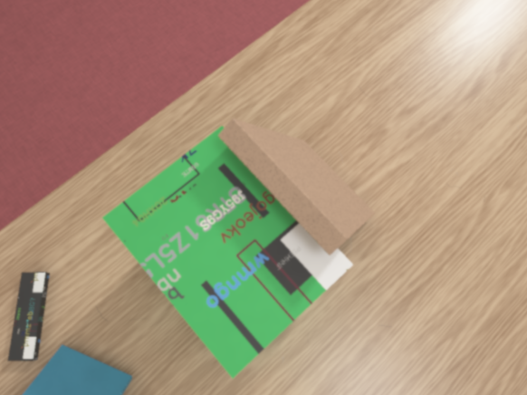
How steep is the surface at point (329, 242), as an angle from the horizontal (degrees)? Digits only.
30
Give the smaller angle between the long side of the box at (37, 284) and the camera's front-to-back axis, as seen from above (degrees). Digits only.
2
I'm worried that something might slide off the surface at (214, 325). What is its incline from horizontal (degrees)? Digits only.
0
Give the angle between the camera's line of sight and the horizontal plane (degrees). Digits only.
73
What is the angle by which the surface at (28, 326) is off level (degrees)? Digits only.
0
